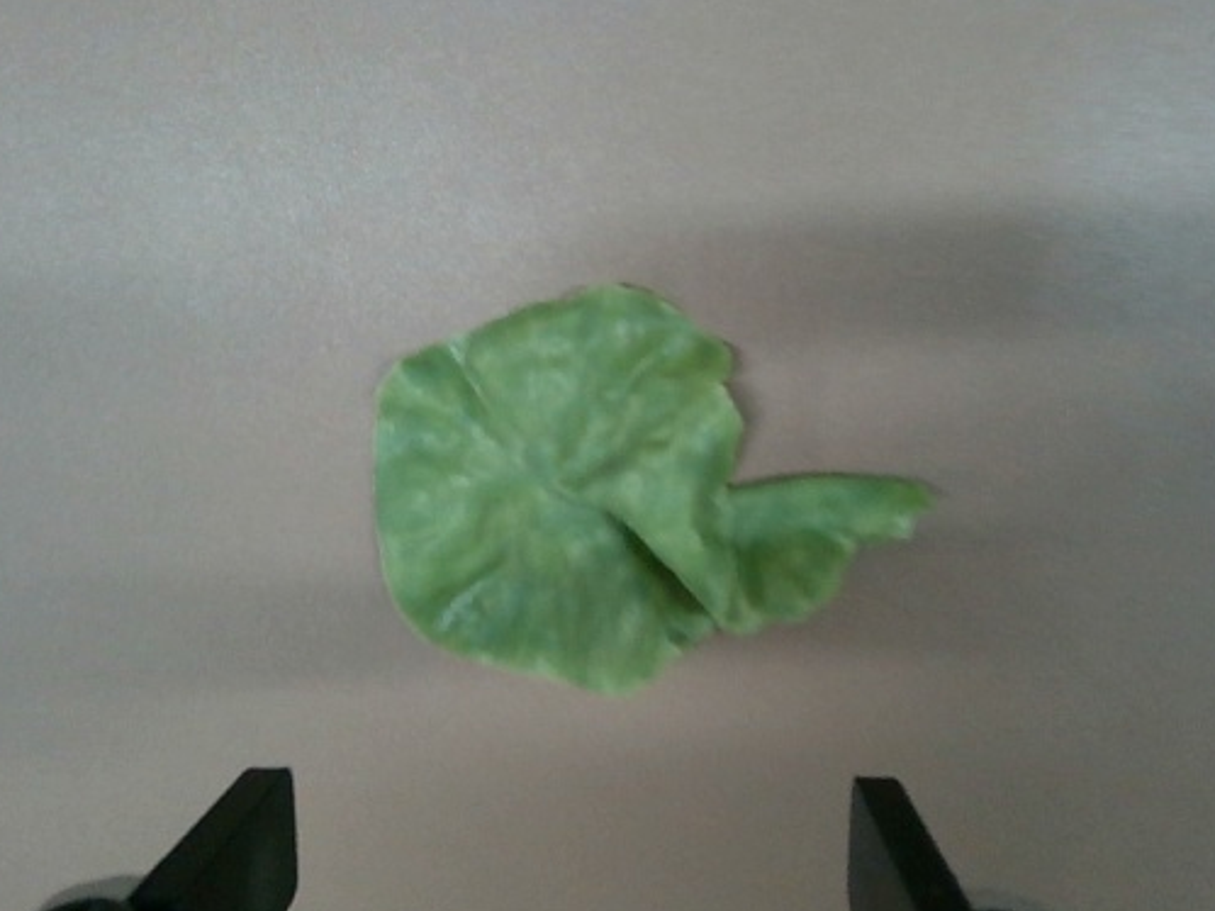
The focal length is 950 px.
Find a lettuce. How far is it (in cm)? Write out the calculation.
Position in the image: (590, 488)
Edges: (555, 300), (700, 638)
Size in the image = √((700 - 555)² + (638 - 300)²) = 368 px
Actual size ≈ 10.1 cm
Depth = focal length · actual size / size in the image = 950 · 10.1 / 368 = 26.1 cm
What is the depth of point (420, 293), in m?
0.249
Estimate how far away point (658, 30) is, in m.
0.232
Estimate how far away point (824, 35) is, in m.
0.231
